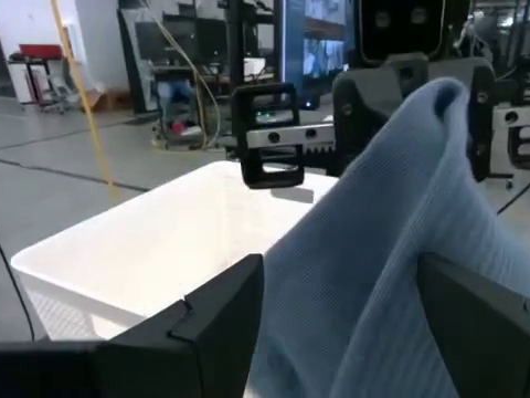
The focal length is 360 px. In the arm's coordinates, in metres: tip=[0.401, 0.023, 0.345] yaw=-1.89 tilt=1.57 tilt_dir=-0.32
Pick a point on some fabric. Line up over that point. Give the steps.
Fabric: pixel (413, 254)
Spot straight below the gripper: (332, 341)
Error right in the picture: about 0.022 m
Error up in the picture: about -0.002 m
Picture right, in the arm's axes = (cos(yaw), sin(yaw)) = (cos(-1.89), sin(-1.89)) = (-0.314, -0.949)
Picture up, in the arm's axes = (-sin(yaw), cos(yaw)) = (0.949, -0.314)
Move = error right * picture right + error up * picture up = 0.022 * (-0.314, -0.949) + (-0.002) * (0.949, -0.314) = (-0.009, -0.020) m
Target = tip + move = (0.401, 0.023) + (-0.009, -0.020) = (0.392, 0.003) m
Distance to move = sqrt((-0.009)^2 + (-0.020)^2) = 0.022 m
Lined up already (within 0.02 m)? 0.022 >= 0.02, so no
